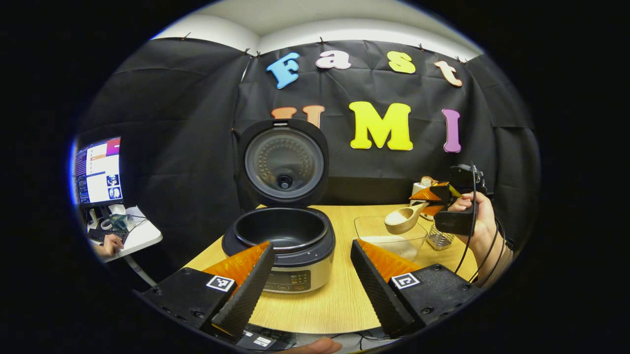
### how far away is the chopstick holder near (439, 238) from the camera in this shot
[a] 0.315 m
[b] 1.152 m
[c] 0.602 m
a

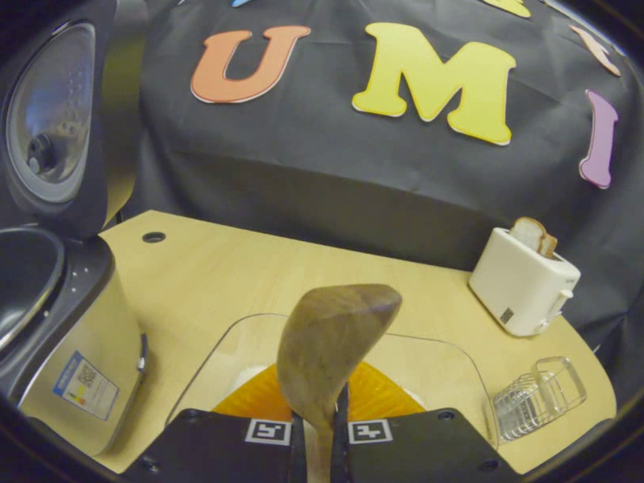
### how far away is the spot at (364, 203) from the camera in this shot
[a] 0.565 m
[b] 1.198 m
a

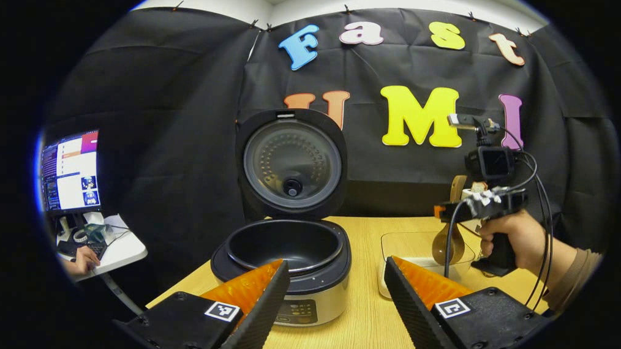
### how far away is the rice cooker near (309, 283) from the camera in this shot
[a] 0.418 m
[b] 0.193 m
b

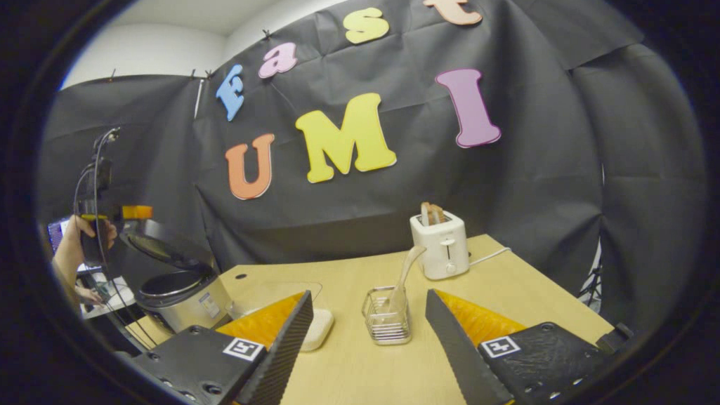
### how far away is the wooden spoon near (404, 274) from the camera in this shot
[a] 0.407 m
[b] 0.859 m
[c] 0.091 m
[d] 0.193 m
a

